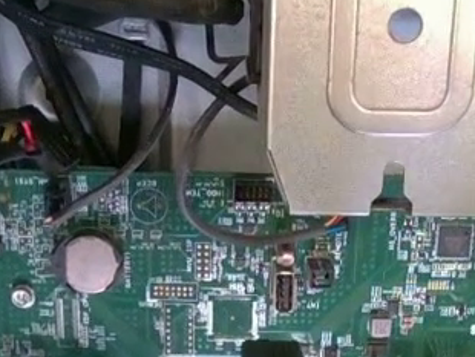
how wide the coin battery is? 2 centimeters
Depth check: which is nearer the camera, the silvery metal bracket or the coin battery? the silvery metal bracket
I'd like the distance from the camera to the green motherboard. 20 centimeters
